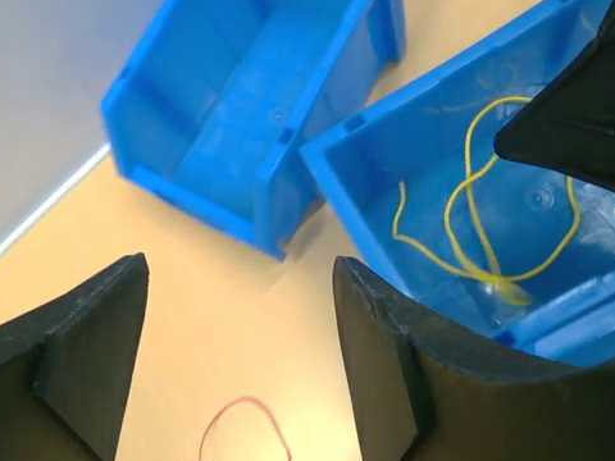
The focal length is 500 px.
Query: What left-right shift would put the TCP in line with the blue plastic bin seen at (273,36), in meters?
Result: right 0.02 meters
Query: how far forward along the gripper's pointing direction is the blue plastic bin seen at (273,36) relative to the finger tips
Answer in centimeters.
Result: 34 centimeters
